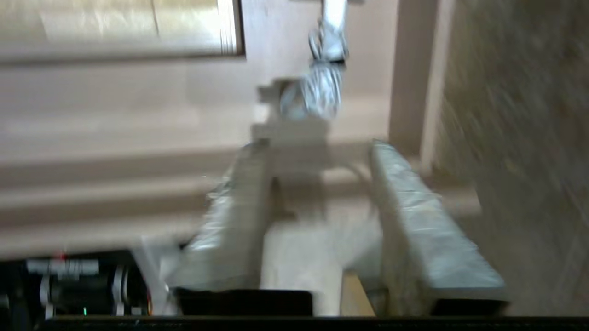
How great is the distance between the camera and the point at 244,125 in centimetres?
50.5

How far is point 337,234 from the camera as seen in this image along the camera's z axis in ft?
2.978

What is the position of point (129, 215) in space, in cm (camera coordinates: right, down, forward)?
(-21.2, 6.3, 38.0)

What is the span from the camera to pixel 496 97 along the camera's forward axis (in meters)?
0.424

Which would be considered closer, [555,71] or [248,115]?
[555,71]

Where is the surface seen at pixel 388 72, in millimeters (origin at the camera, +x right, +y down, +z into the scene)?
(158, -157, 495)

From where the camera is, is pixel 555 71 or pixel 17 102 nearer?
pixel 555 71

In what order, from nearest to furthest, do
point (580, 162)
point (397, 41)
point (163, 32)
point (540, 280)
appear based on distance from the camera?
1. point (580, 162)
2. point (540, 280)
3. point (397, 41)
4. point (163, 32)

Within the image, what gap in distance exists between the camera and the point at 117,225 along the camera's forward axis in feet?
1.189

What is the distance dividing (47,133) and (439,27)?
593 mm

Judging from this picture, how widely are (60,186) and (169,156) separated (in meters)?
0.154

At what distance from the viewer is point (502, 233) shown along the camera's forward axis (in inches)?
17.20

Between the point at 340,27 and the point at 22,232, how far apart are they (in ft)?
1.614

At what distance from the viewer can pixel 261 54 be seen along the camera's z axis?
0.467 m

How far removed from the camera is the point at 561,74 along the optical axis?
327 mm

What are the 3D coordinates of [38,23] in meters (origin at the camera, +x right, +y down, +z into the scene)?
(-0.548, -0.308, 0.634)

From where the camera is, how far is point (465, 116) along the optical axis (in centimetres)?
49.5

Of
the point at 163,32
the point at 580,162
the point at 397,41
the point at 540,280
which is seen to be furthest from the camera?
the point at 163,32

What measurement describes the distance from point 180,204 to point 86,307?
48.1 cm

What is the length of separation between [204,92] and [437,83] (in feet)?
1.130

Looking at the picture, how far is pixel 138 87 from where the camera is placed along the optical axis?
0.462 metres

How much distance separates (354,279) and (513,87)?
715 millimetres

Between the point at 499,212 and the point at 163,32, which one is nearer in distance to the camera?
the point at 499,212
